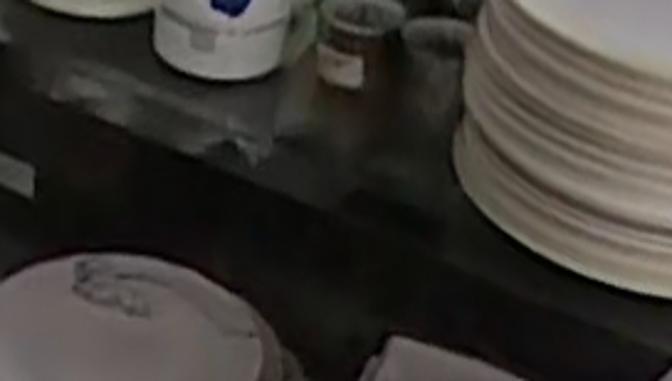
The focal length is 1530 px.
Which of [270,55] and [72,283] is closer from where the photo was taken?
[270,55]

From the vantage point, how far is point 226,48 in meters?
0.847

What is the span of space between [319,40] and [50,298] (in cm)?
36.1

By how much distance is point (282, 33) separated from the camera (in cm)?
84.7

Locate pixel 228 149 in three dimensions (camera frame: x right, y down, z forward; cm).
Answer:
(-6.1, -2.3, 86.1)

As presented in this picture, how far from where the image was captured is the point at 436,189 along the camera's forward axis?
2.889ft

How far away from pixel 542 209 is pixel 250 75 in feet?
0.777

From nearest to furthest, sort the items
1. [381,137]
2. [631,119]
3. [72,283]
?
[631,119] → [381,137] → [72,283]

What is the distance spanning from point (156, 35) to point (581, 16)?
0.876 feet

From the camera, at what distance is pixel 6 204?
148.6 centimetres

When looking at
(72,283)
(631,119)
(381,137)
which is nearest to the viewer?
(631,119)

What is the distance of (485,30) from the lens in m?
0.720

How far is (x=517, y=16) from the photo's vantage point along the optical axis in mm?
667

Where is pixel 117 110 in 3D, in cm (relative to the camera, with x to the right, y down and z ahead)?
(-12.8, -4.7, 88.7)

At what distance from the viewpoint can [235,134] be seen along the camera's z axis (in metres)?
0.864

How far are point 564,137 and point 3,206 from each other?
91.6 centimetres

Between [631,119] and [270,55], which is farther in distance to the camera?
[270,55]

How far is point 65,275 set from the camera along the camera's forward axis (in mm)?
1117

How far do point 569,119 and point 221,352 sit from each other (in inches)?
17.95

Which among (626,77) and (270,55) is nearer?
(626,77)

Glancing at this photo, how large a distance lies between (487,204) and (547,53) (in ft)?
0.258

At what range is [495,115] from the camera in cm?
69.2

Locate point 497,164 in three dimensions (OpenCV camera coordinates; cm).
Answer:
(7.2, -1.2, 68.8)
